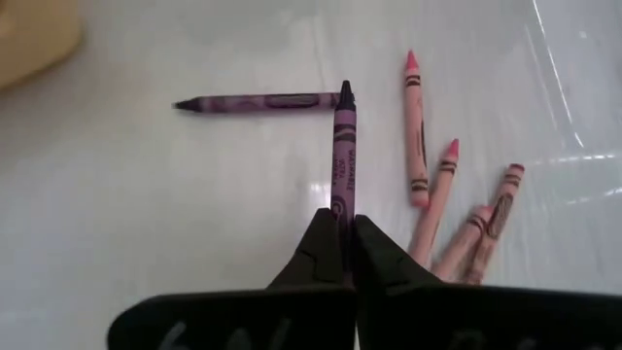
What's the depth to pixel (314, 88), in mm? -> 182 mm
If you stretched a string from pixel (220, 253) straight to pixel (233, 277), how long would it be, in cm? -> 1.3 cm
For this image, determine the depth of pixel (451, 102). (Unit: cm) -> 19.7 cm
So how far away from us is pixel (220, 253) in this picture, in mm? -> 147 mm
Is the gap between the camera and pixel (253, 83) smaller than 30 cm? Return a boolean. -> true
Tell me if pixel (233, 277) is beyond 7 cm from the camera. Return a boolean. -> true
